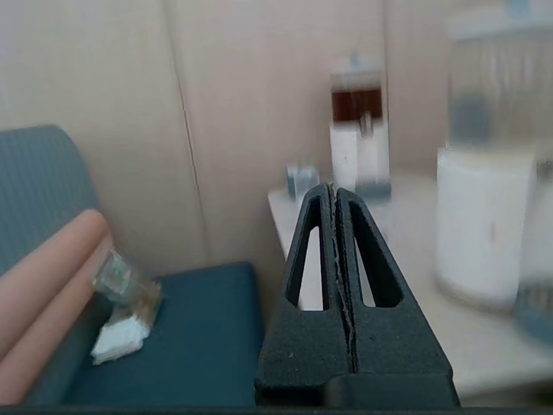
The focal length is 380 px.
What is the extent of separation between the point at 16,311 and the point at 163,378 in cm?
36.4

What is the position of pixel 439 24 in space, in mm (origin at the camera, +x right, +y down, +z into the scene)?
(658, -736, 1474)

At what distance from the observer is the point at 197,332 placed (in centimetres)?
111.6

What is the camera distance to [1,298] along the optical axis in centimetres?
73.8

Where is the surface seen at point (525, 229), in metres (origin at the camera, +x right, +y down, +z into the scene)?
(0.364, 0.031, 0.528)

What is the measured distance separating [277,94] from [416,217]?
73.8cm

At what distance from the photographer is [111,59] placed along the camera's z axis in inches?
50.83

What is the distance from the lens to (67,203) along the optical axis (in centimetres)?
116.3

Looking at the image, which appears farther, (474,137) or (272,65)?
(272,65)

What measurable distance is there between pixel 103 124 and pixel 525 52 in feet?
4.198

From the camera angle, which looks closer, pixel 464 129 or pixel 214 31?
pixel 464 129

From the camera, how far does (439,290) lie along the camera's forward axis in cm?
65.1

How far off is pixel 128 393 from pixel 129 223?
0.735 meters

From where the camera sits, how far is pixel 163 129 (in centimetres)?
140.1

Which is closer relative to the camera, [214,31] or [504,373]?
[504,373]

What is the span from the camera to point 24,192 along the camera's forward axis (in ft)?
3.150

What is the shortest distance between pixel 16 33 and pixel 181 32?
0.498m

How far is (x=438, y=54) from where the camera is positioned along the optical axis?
1.514 meters

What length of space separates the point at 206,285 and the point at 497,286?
1038 millimetres

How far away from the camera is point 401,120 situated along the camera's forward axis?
1575 mm

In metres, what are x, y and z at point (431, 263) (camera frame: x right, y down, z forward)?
(0.317, 0.114, 0.748)
